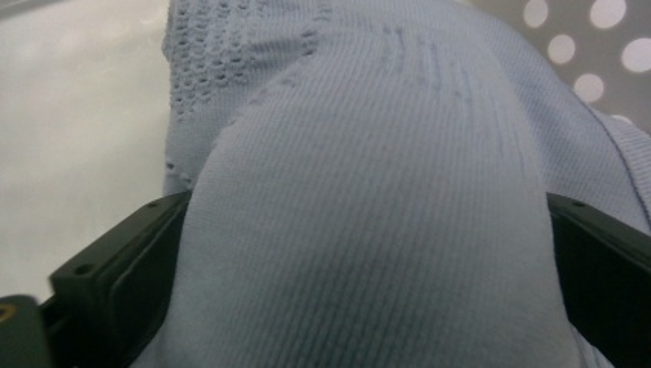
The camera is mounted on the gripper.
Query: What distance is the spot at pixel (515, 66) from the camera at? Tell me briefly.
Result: It's roughly 0.093 m from the lens.
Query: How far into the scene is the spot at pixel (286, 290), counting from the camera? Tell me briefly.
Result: 0.062 m from the camera.
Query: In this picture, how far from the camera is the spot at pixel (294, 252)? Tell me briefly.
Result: Roughly 0.062 m.
